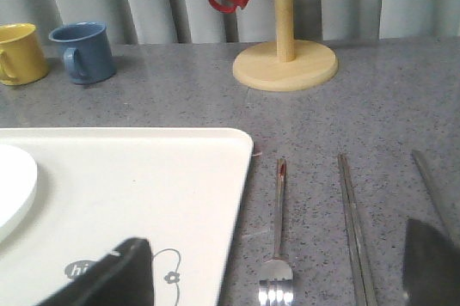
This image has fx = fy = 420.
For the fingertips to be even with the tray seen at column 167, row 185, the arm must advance 27cm.
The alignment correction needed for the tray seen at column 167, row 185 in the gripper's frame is 11cm to the left and 10cm down.
